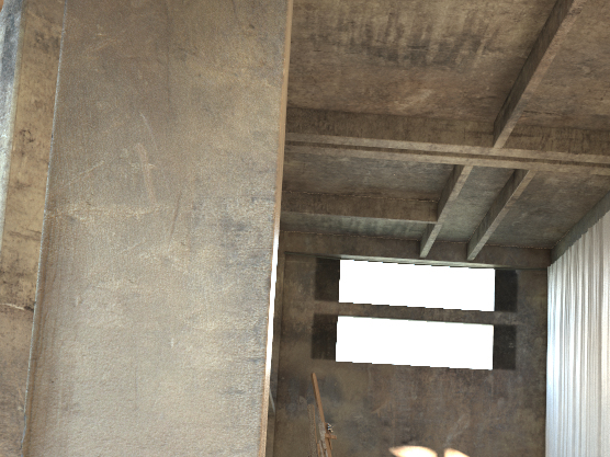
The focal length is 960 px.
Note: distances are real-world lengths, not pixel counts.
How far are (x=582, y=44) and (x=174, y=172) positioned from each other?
13328 millimetres

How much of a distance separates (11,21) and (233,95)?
208cm

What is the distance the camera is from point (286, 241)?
28867 mm

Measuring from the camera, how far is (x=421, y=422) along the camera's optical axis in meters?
27.7

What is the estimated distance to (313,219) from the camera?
1088 inches

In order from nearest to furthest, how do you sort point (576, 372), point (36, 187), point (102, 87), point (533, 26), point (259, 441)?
point (259, 441) < point (102, 87) < point (36, 187) < point (533, 26) < point (576, 372)

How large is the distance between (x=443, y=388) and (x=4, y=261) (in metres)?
23.4

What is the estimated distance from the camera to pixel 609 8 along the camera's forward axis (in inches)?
610

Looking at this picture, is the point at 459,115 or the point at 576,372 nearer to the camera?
the point at 459,115

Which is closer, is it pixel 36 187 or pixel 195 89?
pixel 195 89

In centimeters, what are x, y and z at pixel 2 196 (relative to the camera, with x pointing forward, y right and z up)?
(590, -178, 17)

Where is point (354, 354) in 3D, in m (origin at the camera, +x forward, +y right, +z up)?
(56.87, 2.95, -7.48)

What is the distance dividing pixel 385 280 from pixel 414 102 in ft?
129

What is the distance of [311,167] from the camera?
77.0 feet

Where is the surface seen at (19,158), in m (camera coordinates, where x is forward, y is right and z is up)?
(6.01, -1.70, 0.40)

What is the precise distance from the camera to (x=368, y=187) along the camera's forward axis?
24.6 metres

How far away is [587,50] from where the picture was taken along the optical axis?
16877mm

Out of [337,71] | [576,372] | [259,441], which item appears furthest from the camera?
[576,372]

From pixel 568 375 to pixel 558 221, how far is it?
424cm

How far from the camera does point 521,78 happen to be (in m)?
17.6

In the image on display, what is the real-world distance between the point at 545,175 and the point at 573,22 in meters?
8.37

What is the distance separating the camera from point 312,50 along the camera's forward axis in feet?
58.1

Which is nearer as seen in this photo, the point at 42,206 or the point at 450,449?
the point at 42,206
